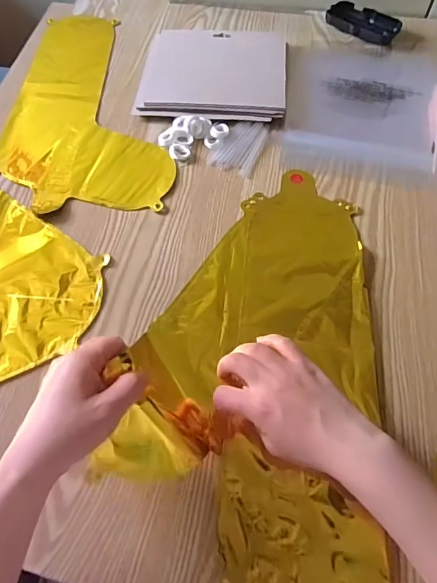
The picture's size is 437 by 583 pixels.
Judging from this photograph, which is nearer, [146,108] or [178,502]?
[178,502]

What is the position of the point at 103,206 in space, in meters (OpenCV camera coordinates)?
(-0.142, -0.106, 0.521)

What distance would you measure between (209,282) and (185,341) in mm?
72

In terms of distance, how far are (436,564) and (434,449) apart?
10.7 centimetres

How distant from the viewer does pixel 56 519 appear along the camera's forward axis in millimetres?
390

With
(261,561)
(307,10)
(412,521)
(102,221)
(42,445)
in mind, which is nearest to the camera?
(42,445)

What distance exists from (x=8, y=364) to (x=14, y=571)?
0.592 feet

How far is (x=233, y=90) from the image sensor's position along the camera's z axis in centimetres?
58.7

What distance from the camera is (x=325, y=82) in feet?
2.02

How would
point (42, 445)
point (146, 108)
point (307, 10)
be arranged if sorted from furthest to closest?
1. point (307, 10)
2. point (146, 108)
3. point (42, 445)

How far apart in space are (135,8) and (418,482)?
773 mm

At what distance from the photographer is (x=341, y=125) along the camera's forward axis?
582 millimetres

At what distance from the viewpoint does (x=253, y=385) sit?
0.38 metres

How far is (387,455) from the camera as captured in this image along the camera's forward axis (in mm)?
350

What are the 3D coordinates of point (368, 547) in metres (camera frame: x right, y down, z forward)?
(0.111, 0.188, 0.385)

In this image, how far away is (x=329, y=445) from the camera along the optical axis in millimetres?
361

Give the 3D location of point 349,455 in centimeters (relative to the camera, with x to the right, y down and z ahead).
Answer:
(9.3, 11.4, 35.6)

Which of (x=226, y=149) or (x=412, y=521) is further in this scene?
(x=226, y=149)

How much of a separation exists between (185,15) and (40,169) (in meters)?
0.39

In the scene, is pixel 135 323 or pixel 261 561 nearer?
pixel 261 561

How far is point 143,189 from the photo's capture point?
533 millimetres

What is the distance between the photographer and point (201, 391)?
426mm

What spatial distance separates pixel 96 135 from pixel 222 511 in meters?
0.46
